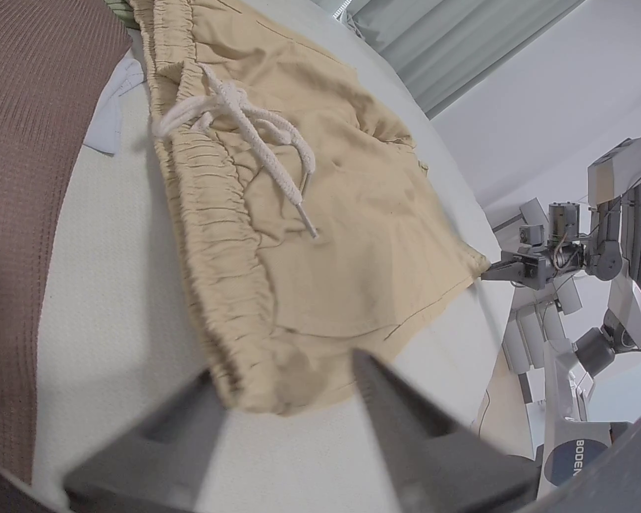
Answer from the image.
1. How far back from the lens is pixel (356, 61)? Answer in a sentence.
Pixel (356, 61) appears at a camera distance of 59.5 cm.
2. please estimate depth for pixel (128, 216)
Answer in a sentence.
From where the picture was taken, pixel (128, 216) is about 9.5 cm away.
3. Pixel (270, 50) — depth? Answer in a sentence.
From the look of it, pixel (270, 50) is 16.1 cm from the camera.
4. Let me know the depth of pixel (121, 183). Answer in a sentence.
Seen from the camera, pixel (121, 183) lies at a depth of 9.6 cm.
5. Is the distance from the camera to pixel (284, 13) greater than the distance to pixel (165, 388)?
yes
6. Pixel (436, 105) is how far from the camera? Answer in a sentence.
The distance from the camera to pixel (436, 105) is 184.4 cm.
